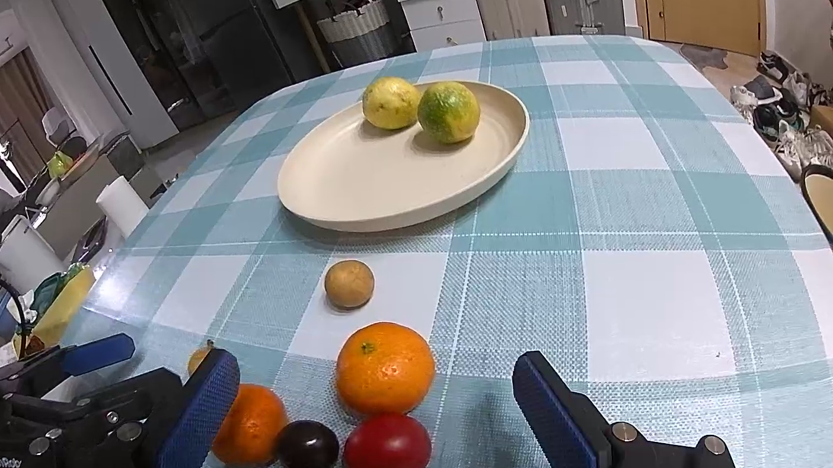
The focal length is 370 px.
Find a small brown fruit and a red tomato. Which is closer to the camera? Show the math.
Small brown fruit: pixel (348, 285), depth ~ 18.3 cm
Red tomato: pixel (387, 451), depth ~ 11.3 cm
Compare the depths: 11.3 < 18.3
Closer: red tomato
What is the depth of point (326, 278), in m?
0.19
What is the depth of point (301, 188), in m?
0.28
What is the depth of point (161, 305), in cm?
26.7
